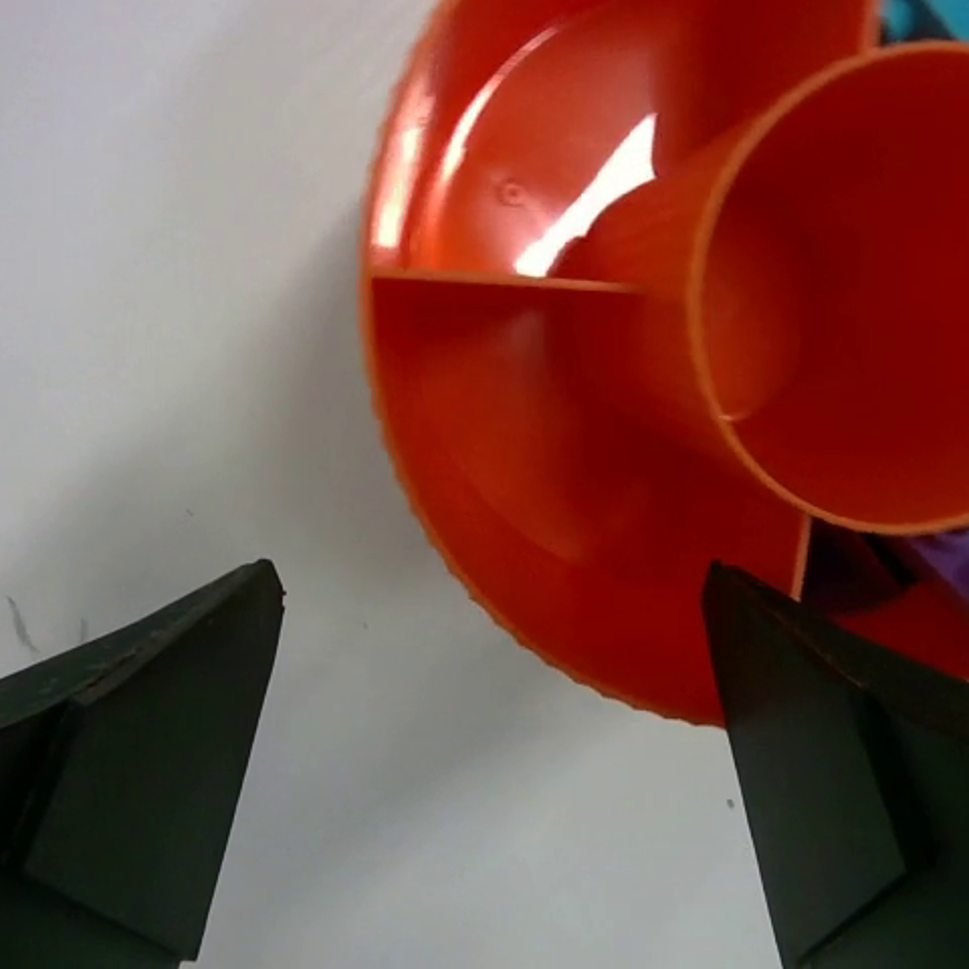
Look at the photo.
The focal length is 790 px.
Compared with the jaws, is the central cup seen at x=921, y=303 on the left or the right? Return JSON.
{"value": "right"}
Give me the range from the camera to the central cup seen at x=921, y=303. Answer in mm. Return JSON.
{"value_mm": 150}
